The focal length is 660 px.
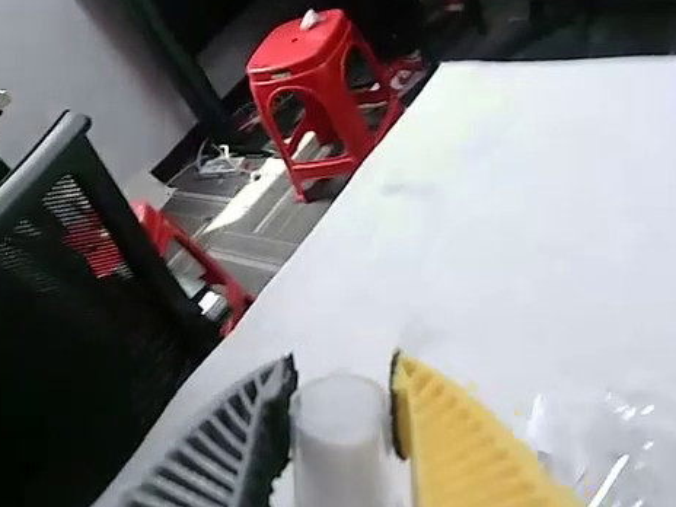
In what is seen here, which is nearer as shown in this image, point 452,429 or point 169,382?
point 452,429

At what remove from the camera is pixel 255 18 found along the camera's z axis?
2.686 metres

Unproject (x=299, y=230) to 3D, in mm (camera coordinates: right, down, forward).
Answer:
(-121, -71, 2061)

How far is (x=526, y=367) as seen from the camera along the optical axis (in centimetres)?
44.5

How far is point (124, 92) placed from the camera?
8.297 ft

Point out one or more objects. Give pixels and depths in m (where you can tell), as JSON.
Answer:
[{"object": "black mesh chair", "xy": [18, 297]}, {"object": "red stool", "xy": [324, 69], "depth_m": 1.858}]

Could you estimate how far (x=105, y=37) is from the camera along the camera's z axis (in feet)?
8.019

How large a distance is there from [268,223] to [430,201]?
1.578 meters

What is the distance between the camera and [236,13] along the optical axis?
260.5cm

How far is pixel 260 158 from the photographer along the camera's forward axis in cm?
253.4

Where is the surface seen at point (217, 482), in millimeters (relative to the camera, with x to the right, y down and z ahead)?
(-17, 33, 94)

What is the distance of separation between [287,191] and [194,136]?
715 mm

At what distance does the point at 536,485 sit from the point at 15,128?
8.194ft

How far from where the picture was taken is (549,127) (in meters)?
0.635

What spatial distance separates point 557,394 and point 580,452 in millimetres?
44

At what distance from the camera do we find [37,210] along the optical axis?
1.733 feet

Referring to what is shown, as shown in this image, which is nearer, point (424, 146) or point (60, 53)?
point (424, 146)

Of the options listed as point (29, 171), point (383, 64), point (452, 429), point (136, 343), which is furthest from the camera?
point (383, 64)
